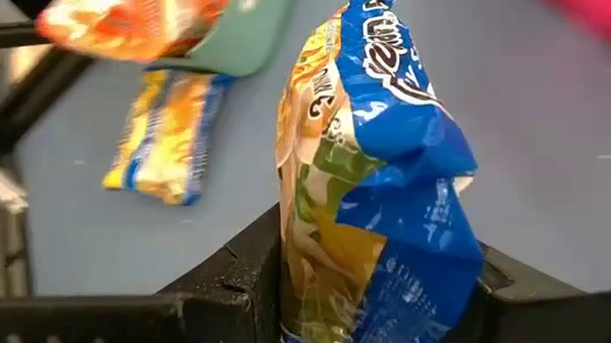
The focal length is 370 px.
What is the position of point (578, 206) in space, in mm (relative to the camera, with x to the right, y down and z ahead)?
(154, 20, 203)

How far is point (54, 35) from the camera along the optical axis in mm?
319

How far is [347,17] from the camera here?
0.282 feet

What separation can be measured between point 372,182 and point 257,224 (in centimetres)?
3.8

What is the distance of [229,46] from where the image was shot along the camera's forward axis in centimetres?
29.3

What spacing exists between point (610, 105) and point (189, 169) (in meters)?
0.30

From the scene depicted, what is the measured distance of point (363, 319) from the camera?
7.3cm

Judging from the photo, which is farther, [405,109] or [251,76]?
[251,76]

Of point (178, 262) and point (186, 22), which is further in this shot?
point (178, 262)

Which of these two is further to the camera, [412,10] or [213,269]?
[412,10]

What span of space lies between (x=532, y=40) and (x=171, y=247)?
33.2cm

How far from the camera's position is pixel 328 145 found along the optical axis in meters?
0.06

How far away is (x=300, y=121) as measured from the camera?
70 mm

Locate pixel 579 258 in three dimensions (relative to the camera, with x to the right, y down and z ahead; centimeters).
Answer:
(15.0, 4.8, 19.8)

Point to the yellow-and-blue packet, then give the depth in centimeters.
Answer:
(336, 294), 7.3 centimeters

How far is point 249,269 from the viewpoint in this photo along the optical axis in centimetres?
6.8

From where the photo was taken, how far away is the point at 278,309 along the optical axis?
0.270ft

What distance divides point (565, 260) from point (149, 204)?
0.34 m
